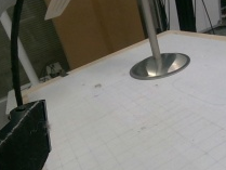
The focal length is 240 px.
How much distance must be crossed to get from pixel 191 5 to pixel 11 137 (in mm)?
1668

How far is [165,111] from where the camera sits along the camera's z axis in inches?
15.31

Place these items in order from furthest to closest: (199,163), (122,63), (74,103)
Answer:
(122,63) → (74,103) → (199,163)

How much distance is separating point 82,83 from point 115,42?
1.727 metres

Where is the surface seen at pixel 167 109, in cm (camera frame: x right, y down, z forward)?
(9.2, 4.1, 39.5)

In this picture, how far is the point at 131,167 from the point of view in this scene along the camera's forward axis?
0.969 ft

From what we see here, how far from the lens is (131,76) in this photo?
57.0 cm

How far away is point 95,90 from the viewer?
0.561 meters

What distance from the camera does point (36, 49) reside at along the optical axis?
109.89 inches

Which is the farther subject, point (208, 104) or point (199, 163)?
point (208, 104)

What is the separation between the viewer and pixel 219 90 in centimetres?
39.8

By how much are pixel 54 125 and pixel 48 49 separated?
250.3 cm

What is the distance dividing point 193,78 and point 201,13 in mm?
2242

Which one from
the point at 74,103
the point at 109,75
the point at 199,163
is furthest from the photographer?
the point at 109,75

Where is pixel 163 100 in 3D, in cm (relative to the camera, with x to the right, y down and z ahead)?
(9.2, 2.8, 42.3)

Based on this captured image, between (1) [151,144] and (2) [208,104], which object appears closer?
(1) [151,144]

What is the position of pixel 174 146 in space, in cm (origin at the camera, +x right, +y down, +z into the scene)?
(8.2, 8.2, 30.6)

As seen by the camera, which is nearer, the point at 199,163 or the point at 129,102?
the point at 199,163

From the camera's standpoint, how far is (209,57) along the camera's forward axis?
21.09 inches

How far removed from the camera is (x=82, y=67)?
76.4cm

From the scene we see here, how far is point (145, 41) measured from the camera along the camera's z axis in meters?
0.815

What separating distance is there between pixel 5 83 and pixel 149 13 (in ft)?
9.137

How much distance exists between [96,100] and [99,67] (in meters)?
0.222
